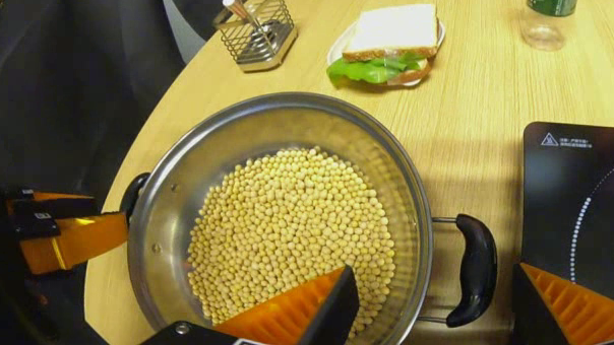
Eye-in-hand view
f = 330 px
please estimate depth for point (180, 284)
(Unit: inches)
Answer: Around 11.4 inches.
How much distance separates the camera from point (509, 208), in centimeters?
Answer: It's 22.5 centimeters away.
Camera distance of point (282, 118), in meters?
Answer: Approximately 0.293 meters.
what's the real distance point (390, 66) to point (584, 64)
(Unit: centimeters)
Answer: Around 23.1 centimeters, point to point.
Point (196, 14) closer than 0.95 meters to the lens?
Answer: Yes
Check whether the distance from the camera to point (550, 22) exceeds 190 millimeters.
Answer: Yes
